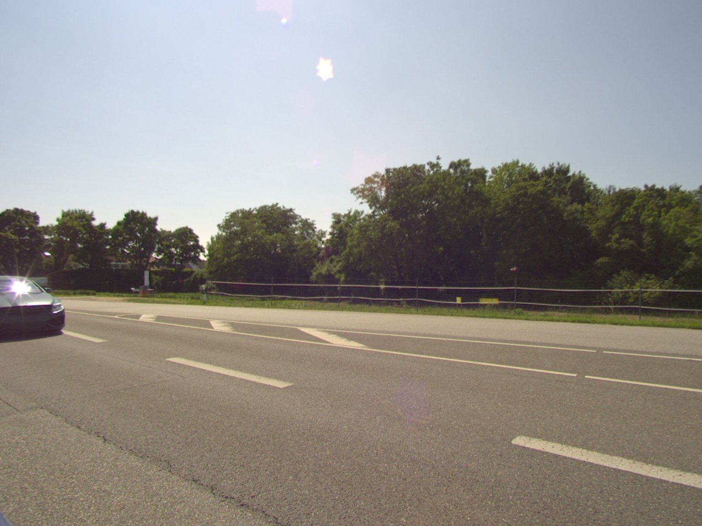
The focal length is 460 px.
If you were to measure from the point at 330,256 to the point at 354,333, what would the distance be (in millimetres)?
55800

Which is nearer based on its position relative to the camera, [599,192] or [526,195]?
[526,195]

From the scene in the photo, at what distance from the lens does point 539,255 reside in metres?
44.0

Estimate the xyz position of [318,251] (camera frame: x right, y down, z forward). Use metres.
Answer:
(-5.43, -1.90, 75.55)

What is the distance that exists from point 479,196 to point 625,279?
665 inches

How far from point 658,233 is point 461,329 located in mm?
34703

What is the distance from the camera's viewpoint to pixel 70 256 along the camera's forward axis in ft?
248

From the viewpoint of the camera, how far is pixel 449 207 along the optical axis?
5183 centimetres

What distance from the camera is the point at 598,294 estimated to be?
39.8m

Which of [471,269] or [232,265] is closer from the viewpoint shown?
[471,269]

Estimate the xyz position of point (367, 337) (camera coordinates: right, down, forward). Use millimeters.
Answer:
(361, 1595, 10086)

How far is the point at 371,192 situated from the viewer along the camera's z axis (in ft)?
174

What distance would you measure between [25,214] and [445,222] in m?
66.6

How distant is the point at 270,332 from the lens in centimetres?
1118

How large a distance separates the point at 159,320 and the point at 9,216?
72186mm

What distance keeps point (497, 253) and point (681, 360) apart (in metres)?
41.2

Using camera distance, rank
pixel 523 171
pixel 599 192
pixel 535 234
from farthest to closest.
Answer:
pixel 523 171, pixel 599 192, pixel 535 234

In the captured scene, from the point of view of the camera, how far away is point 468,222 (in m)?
51.4

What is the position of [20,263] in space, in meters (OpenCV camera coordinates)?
(-48.89, 0.02, 66.45)

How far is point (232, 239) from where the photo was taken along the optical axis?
7189cm

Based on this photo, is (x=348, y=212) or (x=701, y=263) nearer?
(x=701, y=263)

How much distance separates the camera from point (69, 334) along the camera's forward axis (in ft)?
36.6

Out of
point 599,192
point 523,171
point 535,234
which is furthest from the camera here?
point 523,171
